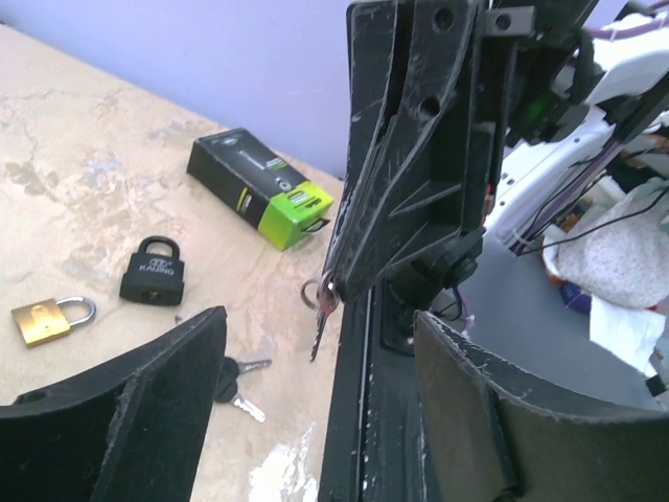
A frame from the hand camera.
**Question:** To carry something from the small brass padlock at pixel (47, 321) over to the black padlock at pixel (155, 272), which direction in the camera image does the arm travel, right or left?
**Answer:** right

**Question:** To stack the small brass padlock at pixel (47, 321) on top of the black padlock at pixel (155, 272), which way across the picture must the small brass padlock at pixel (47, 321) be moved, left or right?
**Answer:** right

